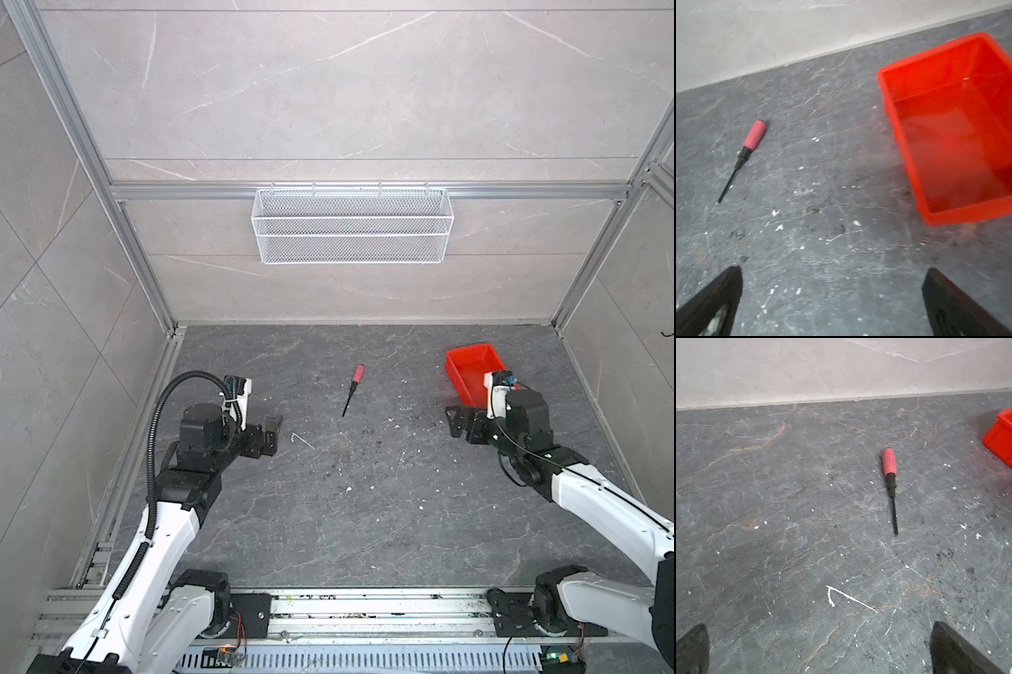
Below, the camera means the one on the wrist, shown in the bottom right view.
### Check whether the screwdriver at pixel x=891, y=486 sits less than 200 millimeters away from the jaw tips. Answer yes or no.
No.

